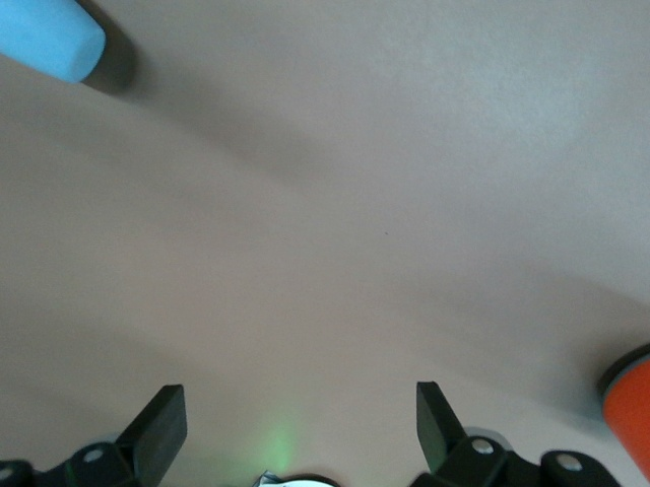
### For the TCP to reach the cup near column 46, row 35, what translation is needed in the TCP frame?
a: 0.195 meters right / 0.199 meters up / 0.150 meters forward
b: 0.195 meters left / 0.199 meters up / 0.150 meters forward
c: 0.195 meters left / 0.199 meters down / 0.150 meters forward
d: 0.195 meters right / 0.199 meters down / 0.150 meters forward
b

